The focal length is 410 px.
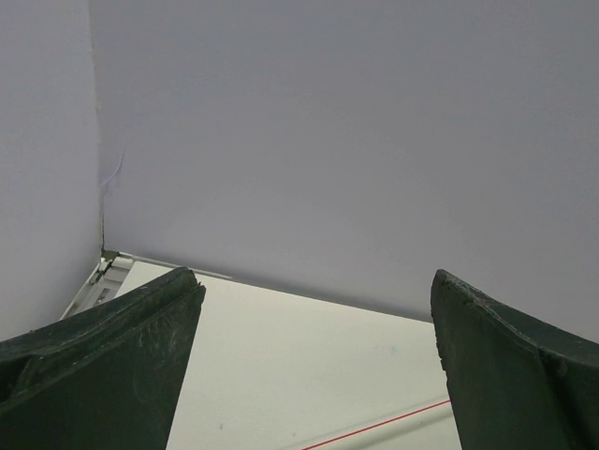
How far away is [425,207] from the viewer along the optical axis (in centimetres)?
58.4

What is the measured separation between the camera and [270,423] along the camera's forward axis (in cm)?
51.2

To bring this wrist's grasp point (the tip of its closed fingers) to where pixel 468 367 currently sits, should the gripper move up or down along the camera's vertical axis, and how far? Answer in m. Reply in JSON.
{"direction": "down", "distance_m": 0.019}

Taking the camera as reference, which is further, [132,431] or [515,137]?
[515,137]

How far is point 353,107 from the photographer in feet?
1.663

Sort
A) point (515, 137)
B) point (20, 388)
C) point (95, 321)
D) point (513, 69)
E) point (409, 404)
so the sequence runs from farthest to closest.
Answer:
point (409, 404) > point (515, 137) > point (513, 69) > point (95, 321) > point (20, 388)

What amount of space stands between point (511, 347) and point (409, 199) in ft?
1.697

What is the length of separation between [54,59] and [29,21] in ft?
0.179

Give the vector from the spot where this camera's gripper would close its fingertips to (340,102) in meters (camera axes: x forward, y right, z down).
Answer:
(0.356, 0.046, -0.170)

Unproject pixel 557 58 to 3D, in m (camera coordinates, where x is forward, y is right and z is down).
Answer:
(0.449, 0.298, -0.192)

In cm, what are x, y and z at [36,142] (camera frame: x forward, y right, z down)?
(43.3, -27.0, -8.4)

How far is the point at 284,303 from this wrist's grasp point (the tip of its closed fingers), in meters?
0.540

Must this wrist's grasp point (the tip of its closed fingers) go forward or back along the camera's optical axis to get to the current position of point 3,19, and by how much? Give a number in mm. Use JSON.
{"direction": "forward", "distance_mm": 197}

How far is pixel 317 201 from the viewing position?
0.595m

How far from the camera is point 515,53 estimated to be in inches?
17.73

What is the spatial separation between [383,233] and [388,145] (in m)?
0.147

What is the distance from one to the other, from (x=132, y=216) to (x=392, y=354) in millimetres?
461

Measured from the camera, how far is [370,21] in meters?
0.446

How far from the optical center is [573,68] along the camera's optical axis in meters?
0.454

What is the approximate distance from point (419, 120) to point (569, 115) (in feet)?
0.615

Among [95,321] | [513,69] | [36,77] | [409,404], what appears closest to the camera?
[95,321]

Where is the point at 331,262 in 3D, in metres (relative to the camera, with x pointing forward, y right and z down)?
(0.662, 0.054, 0.062)

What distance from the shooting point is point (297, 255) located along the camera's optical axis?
659 millimetres

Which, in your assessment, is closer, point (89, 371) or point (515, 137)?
point (89, 371)

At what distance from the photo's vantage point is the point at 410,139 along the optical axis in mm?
525

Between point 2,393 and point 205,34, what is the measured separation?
482 millimetres

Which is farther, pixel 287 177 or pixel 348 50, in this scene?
pixel 287 177
